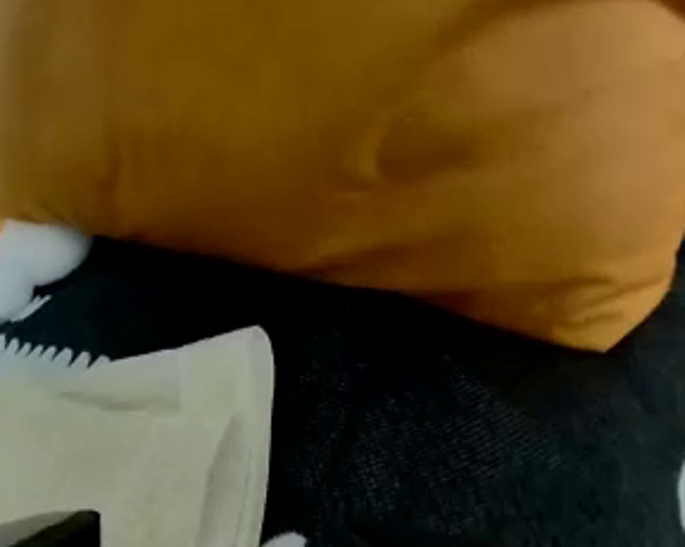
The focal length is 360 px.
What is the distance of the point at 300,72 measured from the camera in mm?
148

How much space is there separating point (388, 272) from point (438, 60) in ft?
0.30

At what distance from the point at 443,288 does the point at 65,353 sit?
0.24 m

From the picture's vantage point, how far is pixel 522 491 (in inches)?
4.44

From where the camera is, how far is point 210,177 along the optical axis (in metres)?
0.18

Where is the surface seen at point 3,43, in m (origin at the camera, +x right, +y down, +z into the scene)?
(-0.228, -0.192, 0.177)

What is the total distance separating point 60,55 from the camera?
171 millimetres

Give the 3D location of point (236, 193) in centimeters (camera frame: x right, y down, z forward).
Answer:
(-5.2, -4.2, 18.2)

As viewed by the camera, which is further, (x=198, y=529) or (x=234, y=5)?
(x=234, y=5)

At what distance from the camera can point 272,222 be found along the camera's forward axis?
0.19 meters

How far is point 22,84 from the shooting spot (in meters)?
0.19

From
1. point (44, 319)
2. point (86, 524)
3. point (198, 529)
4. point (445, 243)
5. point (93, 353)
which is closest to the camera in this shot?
point (86, 524)

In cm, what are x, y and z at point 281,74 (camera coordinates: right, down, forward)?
(-2.1, -8.5, 15.0)

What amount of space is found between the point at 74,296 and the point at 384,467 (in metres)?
0.28

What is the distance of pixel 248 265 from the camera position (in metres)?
0.24

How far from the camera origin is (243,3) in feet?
0.46

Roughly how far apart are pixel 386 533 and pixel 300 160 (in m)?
0.14

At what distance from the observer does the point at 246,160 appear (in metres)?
0.17

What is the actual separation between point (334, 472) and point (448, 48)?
159mm

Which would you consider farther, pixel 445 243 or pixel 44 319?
pixel 44 319

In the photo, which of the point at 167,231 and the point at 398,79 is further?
the point at 167,231

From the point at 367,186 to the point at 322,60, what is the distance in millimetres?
54

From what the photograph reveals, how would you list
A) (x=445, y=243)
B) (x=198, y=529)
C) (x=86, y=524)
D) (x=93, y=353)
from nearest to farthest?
(x=86, y=524) → (x=198, y=529) → (x=445, y=243) → (x=93, y=353)
